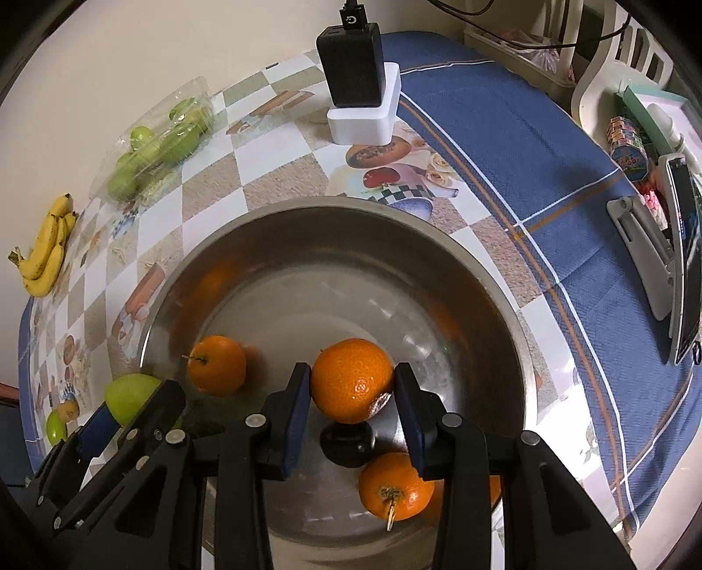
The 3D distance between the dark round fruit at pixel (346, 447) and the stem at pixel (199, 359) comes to 4 in.
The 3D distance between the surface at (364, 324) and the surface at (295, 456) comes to 4 in.
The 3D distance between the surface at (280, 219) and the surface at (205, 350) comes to 3 in.
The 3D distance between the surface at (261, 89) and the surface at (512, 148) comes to 12 in.
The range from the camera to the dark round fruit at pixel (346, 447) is 5 in.
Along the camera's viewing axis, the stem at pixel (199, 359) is 5 in out.
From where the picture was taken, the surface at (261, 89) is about 10 in away.
